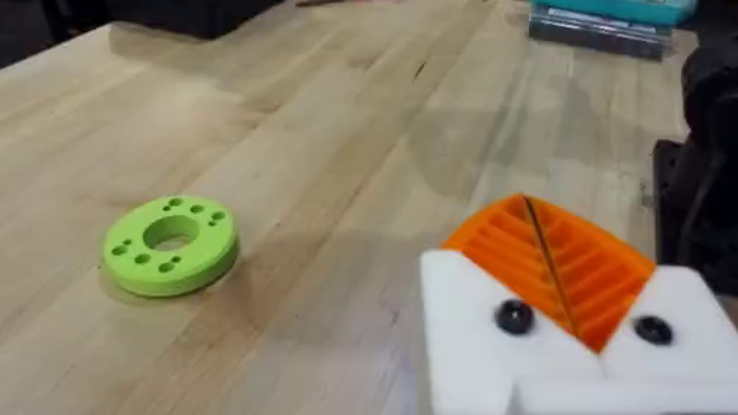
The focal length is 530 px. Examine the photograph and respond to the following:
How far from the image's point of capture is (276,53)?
0.673 metres

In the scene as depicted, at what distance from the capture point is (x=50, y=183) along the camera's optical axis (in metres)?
0.457

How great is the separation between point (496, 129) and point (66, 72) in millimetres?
482

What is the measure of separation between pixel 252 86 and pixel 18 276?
1.015 ft

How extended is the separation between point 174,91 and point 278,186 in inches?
8.36

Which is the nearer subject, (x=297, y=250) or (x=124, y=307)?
(x=124, y=307)

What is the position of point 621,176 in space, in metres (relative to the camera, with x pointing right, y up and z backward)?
(0.242, 0.030, -0.497)

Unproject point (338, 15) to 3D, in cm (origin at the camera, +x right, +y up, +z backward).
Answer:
(-4.5, 28.5, -78.6)

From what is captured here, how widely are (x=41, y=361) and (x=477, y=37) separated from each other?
0.638 m

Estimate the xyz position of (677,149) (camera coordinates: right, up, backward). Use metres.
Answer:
(0.303, 0.057, -0.506)

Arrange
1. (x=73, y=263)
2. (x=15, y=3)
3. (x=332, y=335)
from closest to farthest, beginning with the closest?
(x=332, y=335), (x=73, y=263), (x=15, y=3)

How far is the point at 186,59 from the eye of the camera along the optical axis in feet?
2.138

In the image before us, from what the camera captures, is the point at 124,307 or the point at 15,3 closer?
the point at 124,307

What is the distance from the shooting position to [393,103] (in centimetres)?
58.9

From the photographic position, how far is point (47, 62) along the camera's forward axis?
629 millimetres

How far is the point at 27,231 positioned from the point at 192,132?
0.168 m

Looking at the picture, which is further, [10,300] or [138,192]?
[138,192]

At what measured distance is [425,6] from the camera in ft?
2.730

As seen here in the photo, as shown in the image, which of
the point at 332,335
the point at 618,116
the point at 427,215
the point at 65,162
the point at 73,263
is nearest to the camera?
the point at 332,335

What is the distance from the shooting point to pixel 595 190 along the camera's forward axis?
47.9cm

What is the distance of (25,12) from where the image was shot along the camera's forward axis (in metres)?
2.922

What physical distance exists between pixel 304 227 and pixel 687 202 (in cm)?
31.1

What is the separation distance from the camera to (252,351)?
1.101ft
